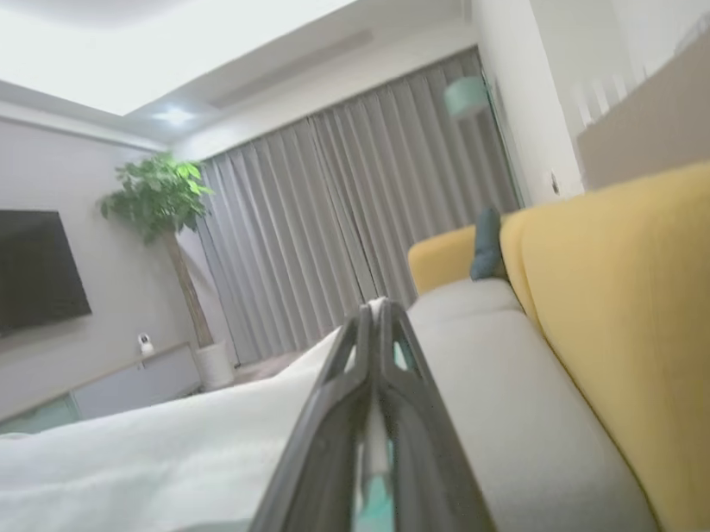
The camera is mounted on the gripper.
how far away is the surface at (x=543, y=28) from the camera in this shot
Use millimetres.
Depth: 1630 millimetres.
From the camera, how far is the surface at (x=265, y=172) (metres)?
Roughly 4.08 metres.
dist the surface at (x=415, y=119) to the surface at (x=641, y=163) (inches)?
approx 111 inches
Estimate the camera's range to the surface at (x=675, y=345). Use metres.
Maybe 0.42 metres.
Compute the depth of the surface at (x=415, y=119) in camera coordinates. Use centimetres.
About 371 centimetres.
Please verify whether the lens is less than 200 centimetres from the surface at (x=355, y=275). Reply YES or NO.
NO
